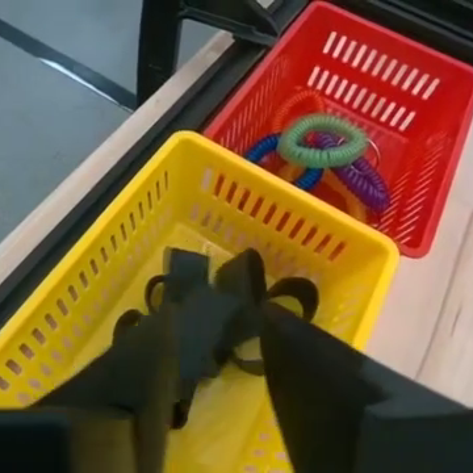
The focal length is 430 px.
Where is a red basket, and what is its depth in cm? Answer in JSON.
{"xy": [397, 87], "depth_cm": 27.6}
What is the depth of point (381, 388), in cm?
6.3
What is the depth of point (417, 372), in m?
0.218
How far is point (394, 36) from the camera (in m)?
0.262
